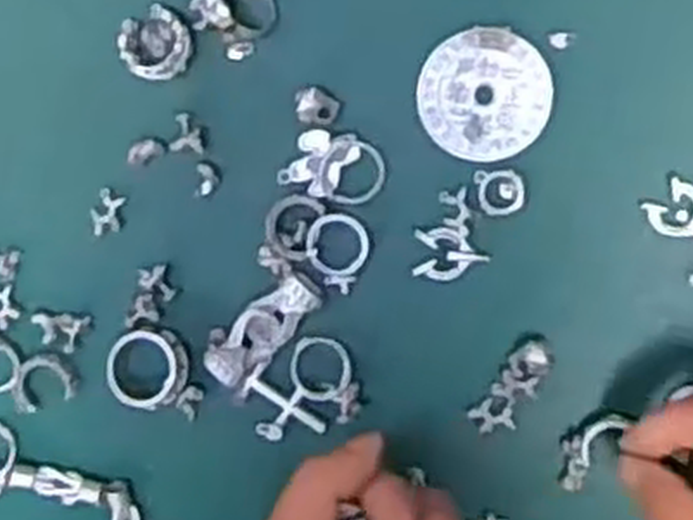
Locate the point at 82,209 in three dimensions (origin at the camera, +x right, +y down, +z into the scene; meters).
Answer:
(-0.093, -0.018, 0.415)

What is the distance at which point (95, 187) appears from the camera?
0.413 metres

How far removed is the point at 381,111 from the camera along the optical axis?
401 mm

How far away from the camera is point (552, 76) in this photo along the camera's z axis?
39.2 cm

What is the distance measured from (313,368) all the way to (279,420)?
22 mm

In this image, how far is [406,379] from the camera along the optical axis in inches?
16.17

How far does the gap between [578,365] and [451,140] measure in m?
0.086

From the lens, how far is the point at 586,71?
39.1 centimetres

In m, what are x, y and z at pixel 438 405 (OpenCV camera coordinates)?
(0.030, 0.049, 0.411)

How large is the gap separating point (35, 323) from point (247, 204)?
0.294 feet

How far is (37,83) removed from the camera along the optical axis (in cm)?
41.1

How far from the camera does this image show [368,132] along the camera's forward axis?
0.402 metres

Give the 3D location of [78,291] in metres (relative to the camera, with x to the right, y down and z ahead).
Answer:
(-0.096, 0.011, 0.421)

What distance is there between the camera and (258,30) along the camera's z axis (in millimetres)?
398

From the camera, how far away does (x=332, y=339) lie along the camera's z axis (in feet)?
1.355

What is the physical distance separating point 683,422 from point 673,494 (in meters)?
0.022

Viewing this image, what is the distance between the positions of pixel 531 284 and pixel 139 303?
13.4 centimetres

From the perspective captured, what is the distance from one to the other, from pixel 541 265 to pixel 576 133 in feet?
0.146
